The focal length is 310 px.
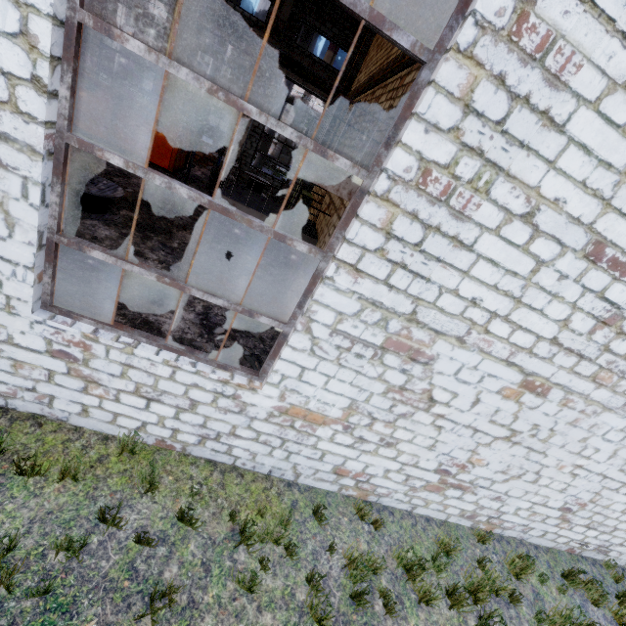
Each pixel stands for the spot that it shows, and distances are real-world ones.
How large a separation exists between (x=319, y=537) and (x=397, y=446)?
1884 millimetres

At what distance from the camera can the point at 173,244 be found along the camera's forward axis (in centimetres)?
971

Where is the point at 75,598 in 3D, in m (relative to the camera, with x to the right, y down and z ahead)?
(-2.50, 3.00, 3.29)

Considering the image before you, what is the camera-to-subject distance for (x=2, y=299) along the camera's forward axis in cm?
358

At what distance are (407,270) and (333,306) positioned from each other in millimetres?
955

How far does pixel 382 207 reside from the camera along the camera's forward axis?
322cm

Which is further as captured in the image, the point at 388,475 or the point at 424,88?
the point at 388,475

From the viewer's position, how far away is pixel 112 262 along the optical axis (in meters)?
3.56

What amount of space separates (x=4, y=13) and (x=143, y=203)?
912 cm

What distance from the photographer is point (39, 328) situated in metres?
3.79

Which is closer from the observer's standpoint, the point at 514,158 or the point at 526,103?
the point at 526,103

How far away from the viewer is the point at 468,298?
12.5 ft

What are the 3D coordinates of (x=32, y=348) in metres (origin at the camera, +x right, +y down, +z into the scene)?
(-3.52, 0.45, 3.93)

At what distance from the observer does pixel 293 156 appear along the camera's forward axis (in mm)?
45969

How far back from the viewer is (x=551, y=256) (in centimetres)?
356

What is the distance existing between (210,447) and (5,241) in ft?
12.2

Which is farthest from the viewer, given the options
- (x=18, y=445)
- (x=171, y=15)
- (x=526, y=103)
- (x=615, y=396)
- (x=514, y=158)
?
(x=171, y=15)

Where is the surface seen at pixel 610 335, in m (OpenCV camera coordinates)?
(3.96, 0.31, 4.16)

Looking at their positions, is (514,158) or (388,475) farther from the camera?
(388,475)

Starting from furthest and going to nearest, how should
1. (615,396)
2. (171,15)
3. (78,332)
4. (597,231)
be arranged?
(171,15) > (615,396) > (78,332) > (597,231)

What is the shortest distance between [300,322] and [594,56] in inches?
143

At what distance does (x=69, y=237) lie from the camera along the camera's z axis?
346 cm

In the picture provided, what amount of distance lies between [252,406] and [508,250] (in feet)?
12.6
